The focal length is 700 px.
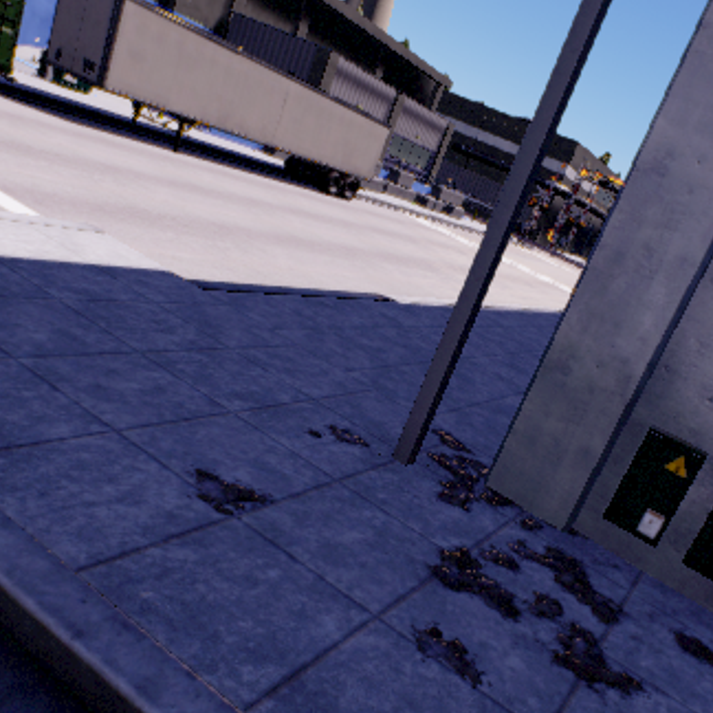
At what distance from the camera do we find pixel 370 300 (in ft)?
45.2

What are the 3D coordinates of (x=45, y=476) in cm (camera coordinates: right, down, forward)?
(-193, 79, 474)

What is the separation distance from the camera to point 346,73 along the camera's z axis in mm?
44909

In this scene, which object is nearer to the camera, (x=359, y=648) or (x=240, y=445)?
(x=359, y=648)

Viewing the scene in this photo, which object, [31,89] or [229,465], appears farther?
[31,89]

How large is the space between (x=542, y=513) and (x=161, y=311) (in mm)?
4947

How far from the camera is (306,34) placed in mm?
52416

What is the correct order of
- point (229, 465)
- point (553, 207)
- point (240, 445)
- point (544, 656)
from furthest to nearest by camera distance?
point (553, 207)
point (240, 445)
point (229, 465)
point (544, 656)

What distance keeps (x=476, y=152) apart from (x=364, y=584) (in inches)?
3025

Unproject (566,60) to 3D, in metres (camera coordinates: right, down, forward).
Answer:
(1.76, -2.42, 5.86)

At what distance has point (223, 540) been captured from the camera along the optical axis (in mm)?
4685

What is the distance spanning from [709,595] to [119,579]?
5.14 metres

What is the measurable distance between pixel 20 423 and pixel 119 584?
5.92 feet

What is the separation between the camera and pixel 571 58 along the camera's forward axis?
19.1 feet

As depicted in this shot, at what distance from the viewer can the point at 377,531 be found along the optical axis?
545 centimetres

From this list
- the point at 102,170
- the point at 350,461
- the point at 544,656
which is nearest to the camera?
the point at 544,656

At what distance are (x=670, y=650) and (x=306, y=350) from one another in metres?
5.64

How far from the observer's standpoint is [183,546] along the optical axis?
4482 millimetres

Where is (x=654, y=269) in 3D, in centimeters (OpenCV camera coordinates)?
(269, -77, 609)

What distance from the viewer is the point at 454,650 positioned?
14.2 ft

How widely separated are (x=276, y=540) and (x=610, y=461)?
346cm

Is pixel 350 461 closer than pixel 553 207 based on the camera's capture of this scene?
Yes

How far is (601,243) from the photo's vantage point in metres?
6.34
